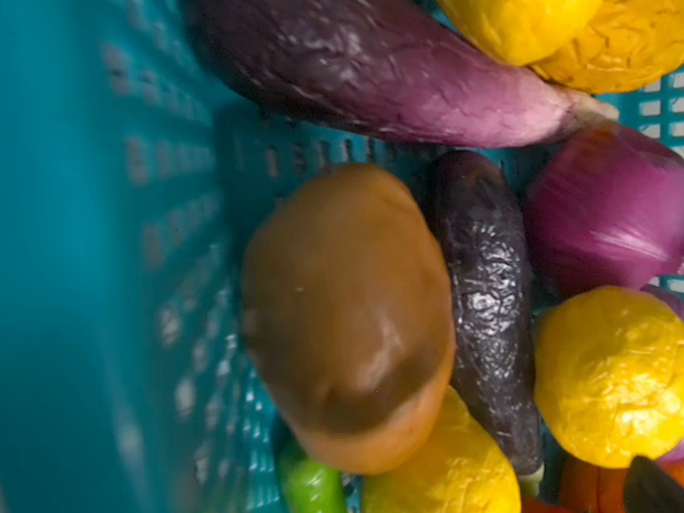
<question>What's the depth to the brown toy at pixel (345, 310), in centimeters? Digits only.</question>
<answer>9.9</answer>
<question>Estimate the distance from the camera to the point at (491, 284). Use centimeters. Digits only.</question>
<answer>13.6</answer>
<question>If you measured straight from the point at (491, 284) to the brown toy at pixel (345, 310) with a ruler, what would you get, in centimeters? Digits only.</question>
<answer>6.1</answer>
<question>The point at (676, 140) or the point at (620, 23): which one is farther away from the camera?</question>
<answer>point at (676, 140)</answer>
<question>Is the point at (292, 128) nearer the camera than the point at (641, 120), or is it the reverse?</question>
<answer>point at (292, 128)</answer>
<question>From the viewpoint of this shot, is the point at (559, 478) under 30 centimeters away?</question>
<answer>yes</answer>
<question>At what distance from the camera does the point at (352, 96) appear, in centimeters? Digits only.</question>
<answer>11.3</answer>
